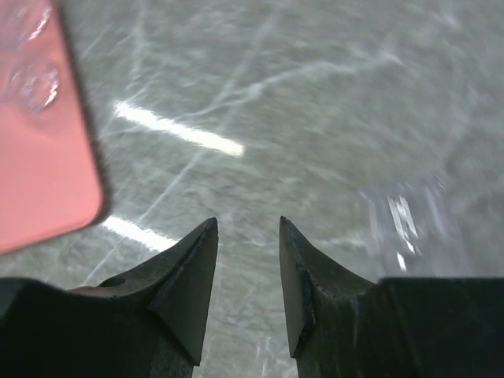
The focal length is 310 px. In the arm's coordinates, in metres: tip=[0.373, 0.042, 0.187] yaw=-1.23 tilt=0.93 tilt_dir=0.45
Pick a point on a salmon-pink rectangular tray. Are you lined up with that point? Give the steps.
Salmon-pink rectangular tray: at (50, 183)
Going straight down, the gripper lands at: (280, 213)
Offset right in the image: about -0.267 m
Offset up in the image: about 0.034 m
Image right, in the arm's axes = (cos(yaw), sin(yaw)) = (cos(-1.23), sin(-1.23)) = (0.334, -0.942)
Image up, in the arm's axes = (-sin(yaw), cos(yaw)) = (0.942, 0.334)
Move = offset right * image right + offset up * image up = -0.267 * (0.334, -0.942) + 0.034 * (0.942, 0.334) = (-0.057, 0.263) m
Goal = tip + move = (0.373, 0.042) + (-0.057, 0.263) = (0.316, 0.305) m
Distance to move = sqrt((-0.057)^2 + 0.263^2) = 0.269 m
Lined up (within 0.02 m)? 0.269 >= 0.02, so no
